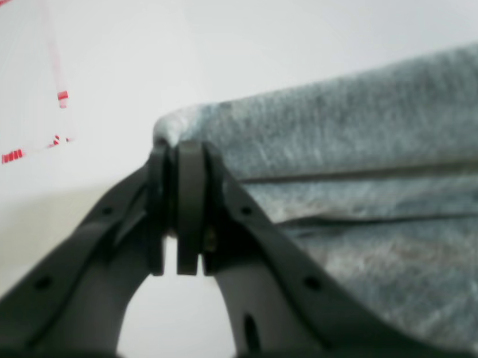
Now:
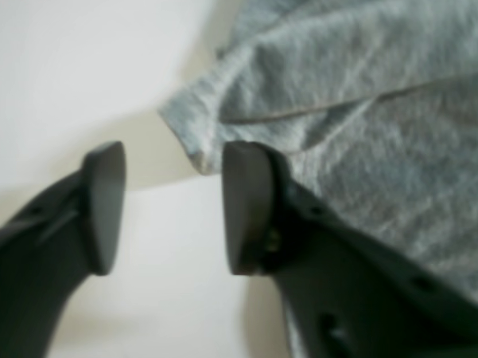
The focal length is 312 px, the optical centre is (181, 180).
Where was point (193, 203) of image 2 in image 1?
[173, 343]
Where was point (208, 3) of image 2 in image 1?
hidden
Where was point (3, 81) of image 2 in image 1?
[22, 230]
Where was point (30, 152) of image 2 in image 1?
hidden
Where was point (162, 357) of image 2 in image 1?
out of view
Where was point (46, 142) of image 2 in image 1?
hidden
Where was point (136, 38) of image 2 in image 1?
hidden
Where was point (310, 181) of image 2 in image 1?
hidden
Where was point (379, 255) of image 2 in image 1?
on the gripper
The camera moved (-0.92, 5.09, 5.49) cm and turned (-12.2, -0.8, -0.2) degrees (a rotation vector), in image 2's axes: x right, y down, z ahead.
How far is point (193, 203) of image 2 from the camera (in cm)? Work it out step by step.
Match in image 1: (173, 343)
Lens distortion: small
With the camera's turn undone = (173, 343) rotated by (12.2, 0.8, 0.2) degrees = (177, 266)
Parallax in y = 266 - 203 = 63 px
Pixels from centre = 266 - 180 = 86 px
Depth = (focal length × move down - pixels from centre × move ahead) / parallax = (312 × 5.09 - 86 × 5.49) / 63 = (1588.08 - 472.14) / 63 = 1115.94 / 63 = 17.7 cm
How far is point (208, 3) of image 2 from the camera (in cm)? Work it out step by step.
Match in image 1: hidden, so can't triangulate
Estimated depth ≈ 16.4 cm
